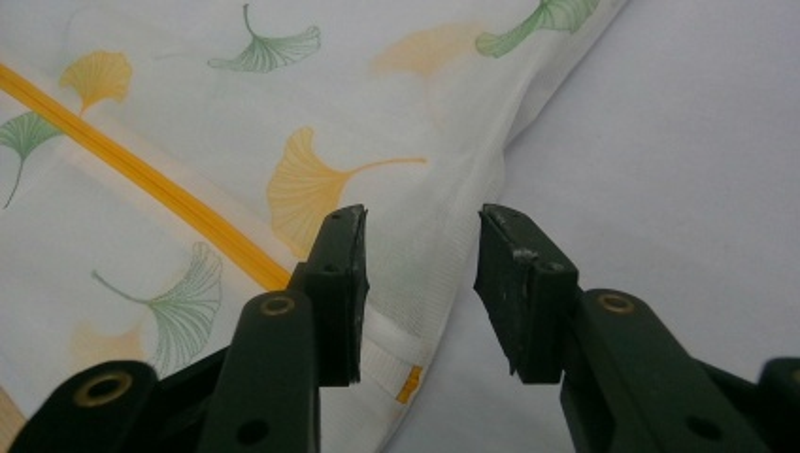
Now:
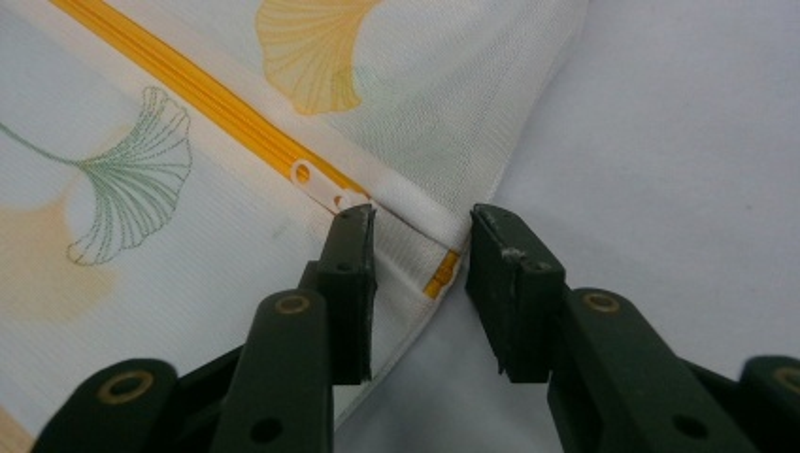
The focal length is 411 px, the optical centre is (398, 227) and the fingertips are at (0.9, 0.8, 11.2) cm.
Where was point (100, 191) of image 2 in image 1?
[162, 323]
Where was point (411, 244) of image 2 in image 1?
[385, 363]
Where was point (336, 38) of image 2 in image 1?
[324, 201]
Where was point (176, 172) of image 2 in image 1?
[212, 306]
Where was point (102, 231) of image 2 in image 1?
[163, 353]
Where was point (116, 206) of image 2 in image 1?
[172, 334]
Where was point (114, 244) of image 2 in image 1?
[171, 364]
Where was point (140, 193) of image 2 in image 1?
[189, 323]
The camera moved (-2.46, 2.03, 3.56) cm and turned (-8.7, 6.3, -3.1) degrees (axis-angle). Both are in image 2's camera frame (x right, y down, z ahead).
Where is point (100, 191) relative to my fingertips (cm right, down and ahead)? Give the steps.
In image 1: (162, 323)
Lens distortion: small
With the camera's turn undone = (162, 323) rotated by (8.7, -6.3, 3.1) degrees = (100, 249)
Parallax in y = 249 - 191 = 58 px
Pixels from centre = 249 - 227 = 22 px
Depth = (focal length * move down - pixels from centre * move ahead) / parallax = (411 * 2.03 - 22 * 3.56) / 58 = (834.33 - 78.32) / 58 = 756.01 / 58 = 13.0 cm
Right of the camera = (x - centre x) * depth / focal length = (100 - 398) * 13.0 / 411 = -9.4 cm
Down from the camera = (y - centre y) * depth / focal length = (191 - 227) * 13.0 / 411 = -1.1 cm
Offset = (right, down, depth) - fingertips = (-9.4, -1.1, 13.0) - (0.9, 0.8, 11.2) = (-10.3, -1.9, 1.8) cm
Would the fingertips close on that exact spot? no
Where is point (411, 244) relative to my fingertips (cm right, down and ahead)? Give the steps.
In image 1: (385, 363)
Lens distortion: small
With the camera's turn undone = (385, 363) rotated by (8.7, -6.3, 3.1) degrees = (335, 296)
Parallax in x = 335 - 411 = -76 px
Pixels from centre = 335 - 398 = -63 px
Depth = (focal length * move right - pixels from centre * move ahead) / parallax = (411 * (-2.46) - (-63) * 3.56) / (-76) = (-1011.06 - (-224.28)) / (-76) = -786.78 / (-76) = 10.4 cm
Right of the camera = (x - centre x) * depth / focal length = (411 - 398) * 10.4 / 411 = 0.3 cm
Down from the camera = (y - centre y) * depth / focal length = (244 - 227) * 10.4 / 411 = 0.4 cm
Offset = (right, down, depth) - fingertips = (0.3, 0.4, 10.4) - (0.9, 0.8, 11.2) = (-0.6, -0.4, -0.8) cm
Would the fingertips close on that exact spot? yes
